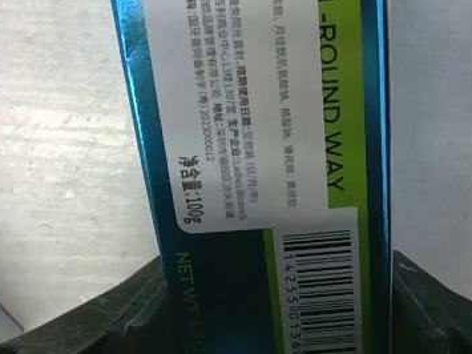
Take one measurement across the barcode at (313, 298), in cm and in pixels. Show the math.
Physical span ~ 1.6 cm
Endpoints: (281, 300), (359, 296)
Apparent span = sqrt((359 - 281)**2 + (300 - 296)**2) = 78 px
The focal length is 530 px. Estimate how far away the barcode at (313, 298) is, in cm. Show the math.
Depth = focal length * physical span / apparent span = 530 * 1.6 / 78 = 10.9 cm
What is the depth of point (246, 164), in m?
0.10
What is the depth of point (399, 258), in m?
0.13
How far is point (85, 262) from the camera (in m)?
0.15
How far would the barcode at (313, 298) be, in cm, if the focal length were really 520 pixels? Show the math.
Depth = focal length * physical span / apparent span = 520 * 1.6 / 78 = 10.7 cm
